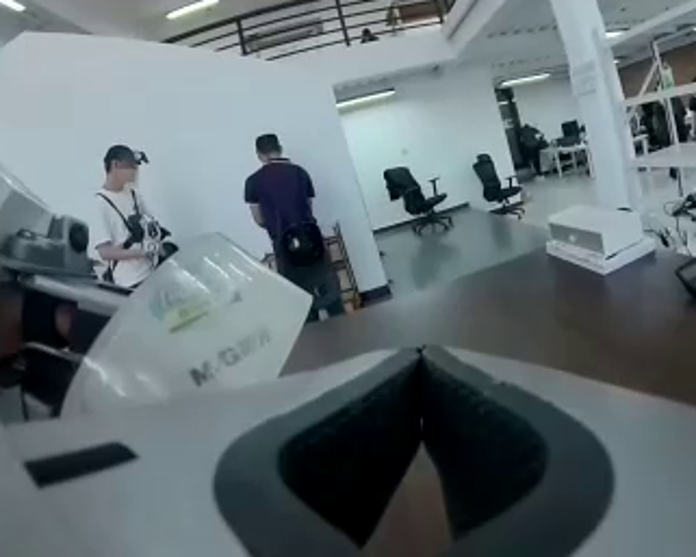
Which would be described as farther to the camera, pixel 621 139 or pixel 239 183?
pixel 239 183

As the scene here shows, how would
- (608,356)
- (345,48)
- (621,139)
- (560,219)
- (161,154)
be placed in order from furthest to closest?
(345,48) → (161,154) → (621,139) → (560,219) → (608,356)

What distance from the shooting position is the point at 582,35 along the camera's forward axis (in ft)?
4.723

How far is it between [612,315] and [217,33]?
545.8 centimetres

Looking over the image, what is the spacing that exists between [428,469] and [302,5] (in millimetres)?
5381

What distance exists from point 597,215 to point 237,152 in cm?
269.2

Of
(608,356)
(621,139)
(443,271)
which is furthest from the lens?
(443,271)

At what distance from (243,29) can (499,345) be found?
16.592 ft

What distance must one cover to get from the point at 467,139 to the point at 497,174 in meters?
0.822

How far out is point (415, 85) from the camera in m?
4.663

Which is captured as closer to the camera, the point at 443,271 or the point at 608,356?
the point at 608,356

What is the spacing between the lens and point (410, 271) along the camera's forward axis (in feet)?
11.560

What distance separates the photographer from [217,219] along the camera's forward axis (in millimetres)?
2795

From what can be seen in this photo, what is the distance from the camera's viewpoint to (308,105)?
2571 millimetres

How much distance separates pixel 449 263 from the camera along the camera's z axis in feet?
11.198

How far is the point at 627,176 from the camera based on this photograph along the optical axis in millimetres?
1694

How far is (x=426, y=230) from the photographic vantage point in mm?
5051

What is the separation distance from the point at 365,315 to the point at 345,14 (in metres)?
4.751

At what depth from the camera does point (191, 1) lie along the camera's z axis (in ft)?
17.355

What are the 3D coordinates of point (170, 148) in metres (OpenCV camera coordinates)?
(-1.553, -1.009, 2.558)

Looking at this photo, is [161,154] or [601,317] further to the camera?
[161,154]

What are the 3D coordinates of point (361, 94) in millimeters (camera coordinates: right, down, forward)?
(118, -2951, 4748)

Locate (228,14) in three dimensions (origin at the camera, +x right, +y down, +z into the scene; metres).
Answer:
(-2.855, -5.319, 5.468)
